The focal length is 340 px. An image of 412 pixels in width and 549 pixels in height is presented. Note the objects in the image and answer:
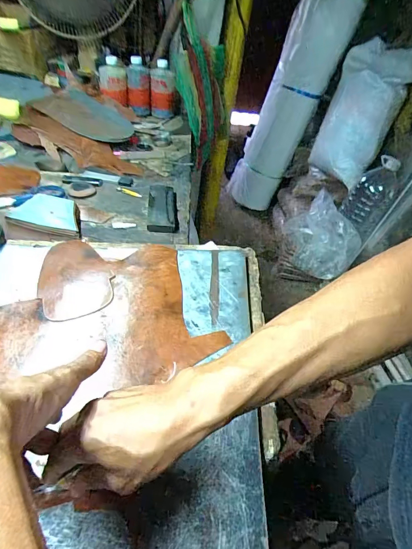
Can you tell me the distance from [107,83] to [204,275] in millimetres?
756

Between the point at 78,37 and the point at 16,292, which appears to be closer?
the point at 16,292

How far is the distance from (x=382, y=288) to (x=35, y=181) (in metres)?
0.70

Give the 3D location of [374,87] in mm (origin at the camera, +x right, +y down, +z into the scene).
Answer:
(861, -960, 1763)

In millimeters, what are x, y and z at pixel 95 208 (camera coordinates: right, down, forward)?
(-215, -127, 667)

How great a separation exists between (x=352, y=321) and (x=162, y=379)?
0.23m

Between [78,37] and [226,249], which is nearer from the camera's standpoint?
[226,249]

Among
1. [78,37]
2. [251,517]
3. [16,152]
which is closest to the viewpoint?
[251,517]

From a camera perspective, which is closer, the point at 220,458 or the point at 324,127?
the point at 220,458

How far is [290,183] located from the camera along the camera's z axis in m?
2.14

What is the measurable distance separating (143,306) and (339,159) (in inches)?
65.94

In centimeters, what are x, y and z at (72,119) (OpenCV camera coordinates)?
(-34.4, -39.9, 88.6)

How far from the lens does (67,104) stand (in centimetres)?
93.0

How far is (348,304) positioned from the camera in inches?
10.73

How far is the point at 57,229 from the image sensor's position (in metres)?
0.60

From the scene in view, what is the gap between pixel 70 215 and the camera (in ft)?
2.00

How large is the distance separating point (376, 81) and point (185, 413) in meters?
2.06

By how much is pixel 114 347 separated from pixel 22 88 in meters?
0.94

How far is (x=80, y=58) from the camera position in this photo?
1070 mm

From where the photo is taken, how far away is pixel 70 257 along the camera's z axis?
1.720ft

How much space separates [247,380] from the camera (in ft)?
0.85

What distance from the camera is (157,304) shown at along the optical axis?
47.0 cm

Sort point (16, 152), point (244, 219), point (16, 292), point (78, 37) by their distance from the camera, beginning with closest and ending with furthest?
point (16, 292) < point (16, 152) < point (78, 37) < point (244, 219)
